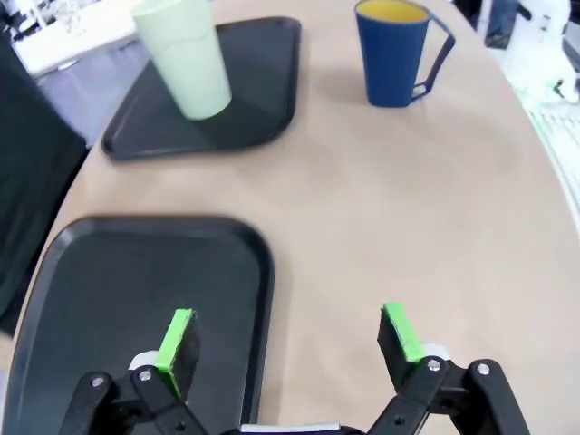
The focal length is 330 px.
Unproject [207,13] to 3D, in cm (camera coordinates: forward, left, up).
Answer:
(28.8, 8.5, 22.2)

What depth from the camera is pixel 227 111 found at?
0.386 meters

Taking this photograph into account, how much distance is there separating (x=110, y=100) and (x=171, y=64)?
2364 millimetres

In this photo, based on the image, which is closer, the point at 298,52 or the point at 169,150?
the point at 169,150

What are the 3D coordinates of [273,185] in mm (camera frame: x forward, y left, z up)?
(317, 15, 38)

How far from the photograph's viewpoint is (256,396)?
0.209 m

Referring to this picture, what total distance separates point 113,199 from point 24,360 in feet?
0.693

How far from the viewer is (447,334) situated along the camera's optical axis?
0.729 ft

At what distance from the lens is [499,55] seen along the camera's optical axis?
0.576 metres

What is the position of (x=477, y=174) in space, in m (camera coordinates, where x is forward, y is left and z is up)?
(0.295, -0.192, 0.051)

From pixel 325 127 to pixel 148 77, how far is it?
1.078 feet

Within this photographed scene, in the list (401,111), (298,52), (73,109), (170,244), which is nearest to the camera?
(170,244)

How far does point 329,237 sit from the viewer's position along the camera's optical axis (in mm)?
280

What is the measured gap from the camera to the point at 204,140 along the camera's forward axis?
36.3 cm

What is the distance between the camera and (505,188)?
28.2cm

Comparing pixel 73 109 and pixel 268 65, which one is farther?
pixel 73 109

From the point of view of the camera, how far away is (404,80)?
1.032ft

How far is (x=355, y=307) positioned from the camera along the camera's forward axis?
244 millimetres

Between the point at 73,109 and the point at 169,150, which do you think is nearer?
the point at 169,150

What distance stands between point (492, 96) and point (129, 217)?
467 millimetres

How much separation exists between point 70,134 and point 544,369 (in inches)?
25.01

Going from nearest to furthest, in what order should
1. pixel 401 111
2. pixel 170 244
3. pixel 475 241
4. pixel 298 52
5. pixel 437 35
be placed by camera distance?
pixel 475 241 → pixel 170 244 → pixel 401 111 → pixel 298 52 → pixel 437 35

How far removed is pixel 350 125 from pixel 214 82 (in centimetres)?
16.5
